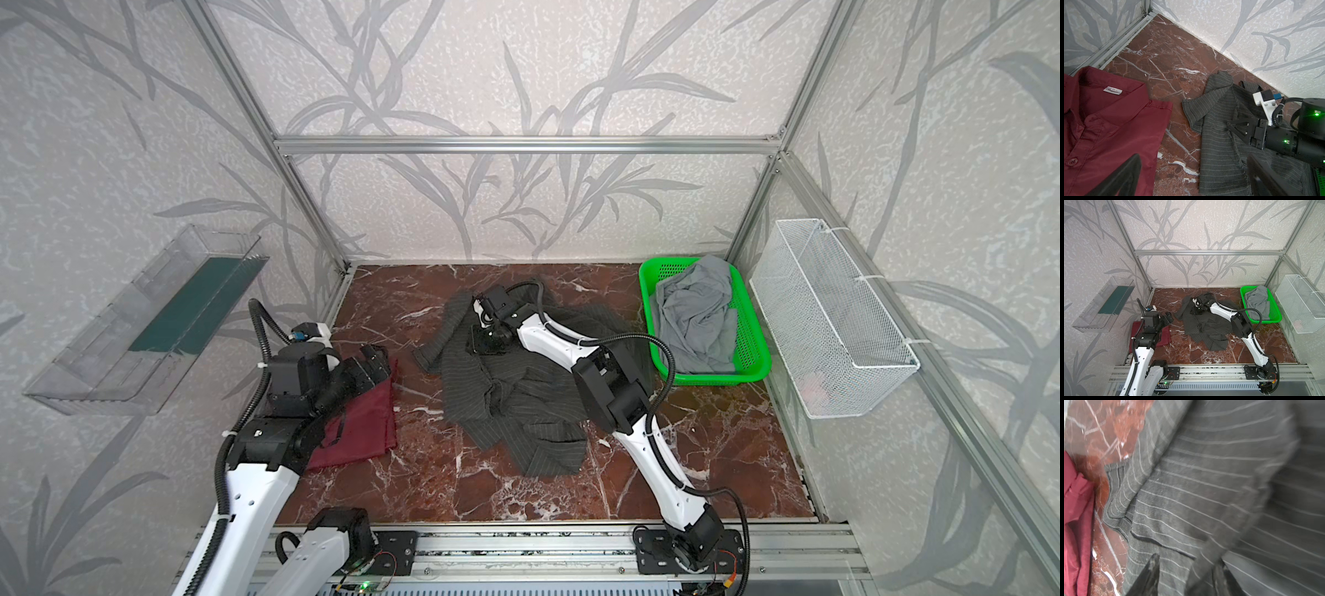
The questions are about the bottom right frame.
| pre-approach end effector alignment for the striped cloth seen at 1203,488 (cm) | right: 2.0 and up: 3.2 |
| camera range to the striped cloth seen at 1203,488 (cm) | 11.8 |
